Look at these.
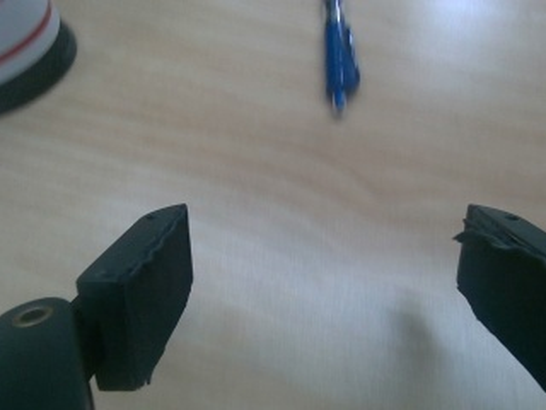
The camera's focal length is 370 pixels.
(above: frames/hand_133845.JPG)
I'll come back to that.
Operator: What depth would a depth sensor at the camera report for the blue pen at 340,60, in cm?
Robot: Approx. 17.3 centimeters
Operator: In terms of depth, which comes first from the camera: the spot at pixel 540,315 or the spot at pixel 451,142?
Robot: The spot at pixel 540,315
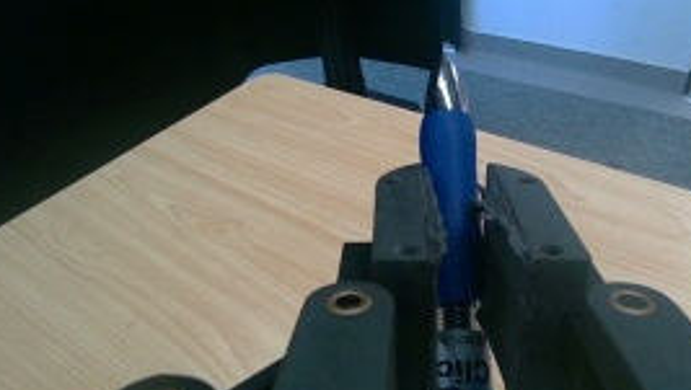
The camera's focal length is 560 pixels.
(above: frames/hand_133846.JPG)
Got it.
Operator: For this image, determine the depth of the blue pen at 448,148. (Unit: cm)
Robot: Approx. 10.6 centimeters
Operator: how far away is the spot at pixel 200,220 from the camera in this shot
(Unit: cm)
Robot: Approx. 44.1 centimeters
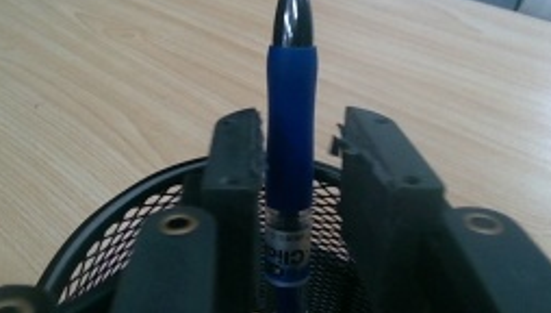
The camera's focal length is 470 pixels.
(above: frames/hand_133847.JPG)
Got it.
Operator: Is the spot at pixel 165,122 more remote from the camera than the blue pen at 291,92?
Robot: Yes
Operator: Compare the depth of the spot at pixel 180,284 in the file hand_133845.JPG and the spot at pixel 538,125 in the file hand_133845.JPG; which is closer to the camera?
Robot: The spot at pixel 180,284 in the file hand_133845.JPG
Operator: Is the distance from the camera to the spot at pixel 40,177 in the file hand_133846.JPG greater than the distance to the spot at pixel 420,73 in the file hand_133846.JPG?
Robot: No
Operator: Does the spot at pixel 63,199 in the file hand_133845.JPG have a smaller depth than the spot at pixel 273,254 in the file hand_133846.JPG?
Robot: Yes
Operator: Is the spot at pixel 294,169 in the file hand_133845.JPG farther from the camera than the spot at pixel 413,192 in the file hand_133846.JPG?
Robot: Yes
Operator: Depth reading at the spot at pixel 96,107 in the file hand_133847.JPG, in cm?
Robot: Approx. 28.9 centimeters
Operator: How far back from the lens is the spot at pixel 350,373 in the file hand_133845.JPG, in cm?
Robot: Approx. 11.4 centimeters
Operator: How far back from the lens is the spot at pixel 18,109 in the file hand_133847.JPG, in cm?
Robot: Approx. 28.7 centimeters
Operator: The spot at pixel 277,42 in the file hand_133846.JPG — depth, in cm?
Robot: Approx. 147.6 centimeters
